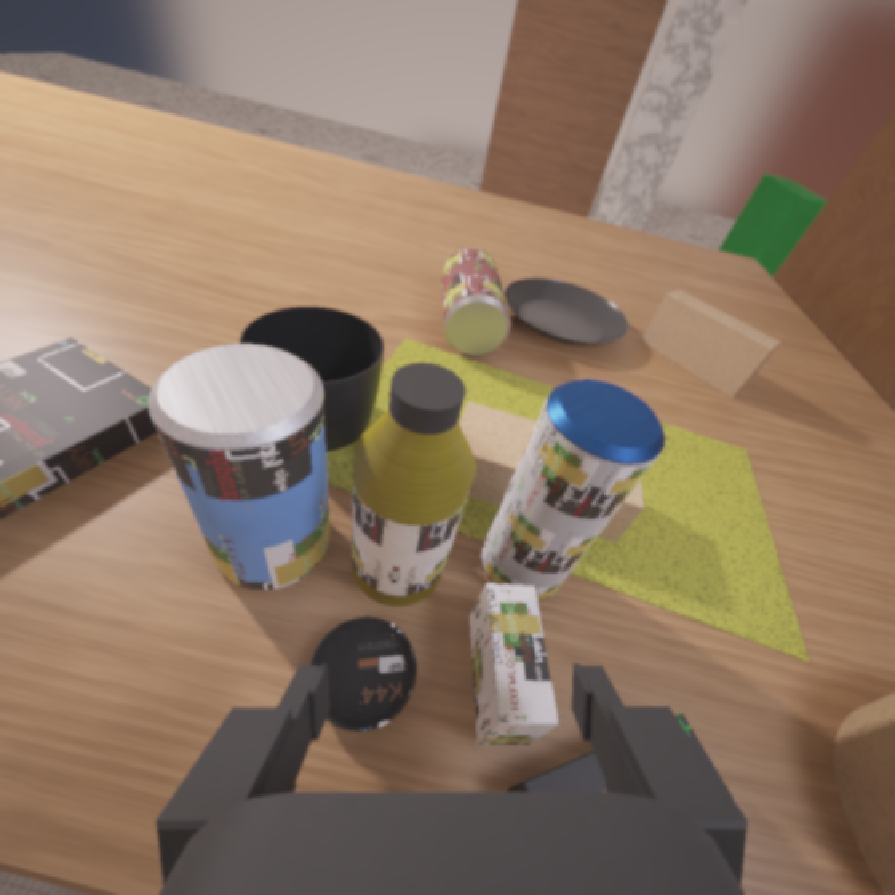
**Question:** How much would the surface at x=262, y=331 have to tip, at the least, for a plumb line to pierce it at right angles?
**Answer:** Roughly 89 deg

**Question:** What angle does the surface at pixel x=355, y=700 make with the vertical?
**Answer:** Roughly 90 deg

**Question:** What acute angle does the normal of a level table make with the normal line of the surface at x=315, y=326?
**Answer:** Roughly 88 deg

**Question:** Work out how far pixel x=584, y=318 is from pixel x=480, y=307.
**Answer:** Roughly 0.21 metres

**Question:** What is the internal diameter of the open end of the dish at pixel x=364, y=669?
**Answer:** Roughly 0.05 metres

